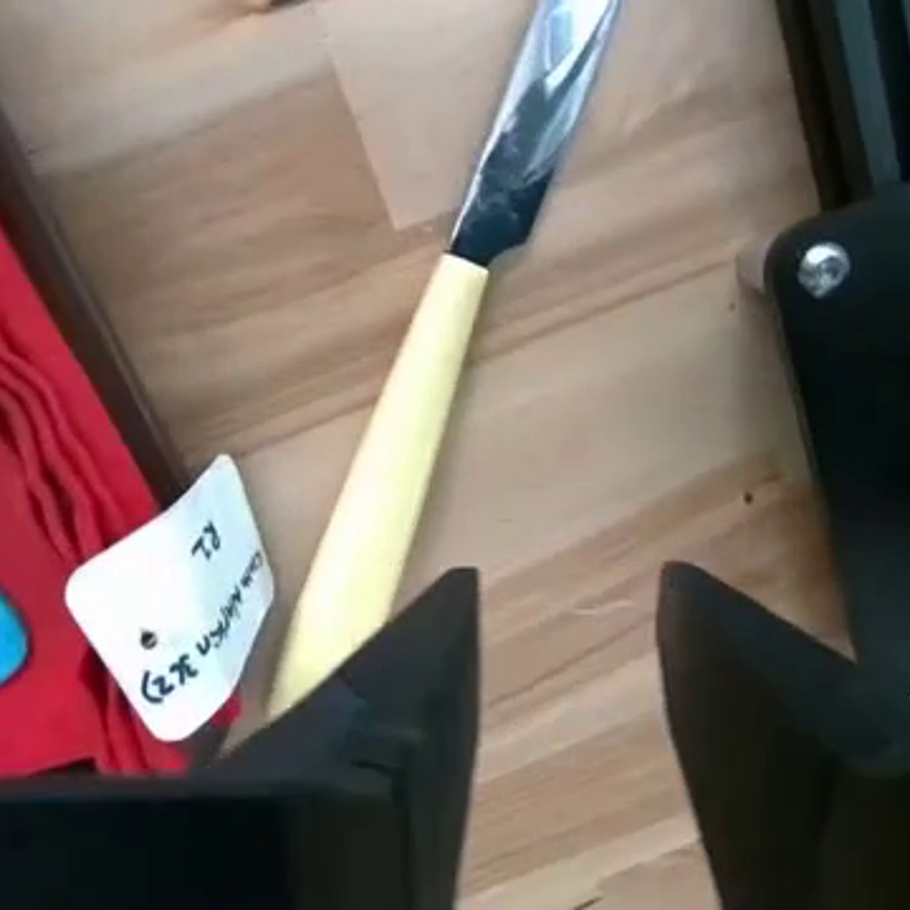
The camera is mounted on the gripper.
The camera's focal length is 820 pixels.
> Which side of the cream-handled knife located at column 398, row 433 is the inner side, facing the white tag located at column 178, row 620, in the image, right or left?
left
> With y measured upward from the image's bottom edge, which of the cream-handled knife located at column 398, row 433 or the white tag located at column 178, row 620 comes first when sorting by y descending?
the cream-handled knife
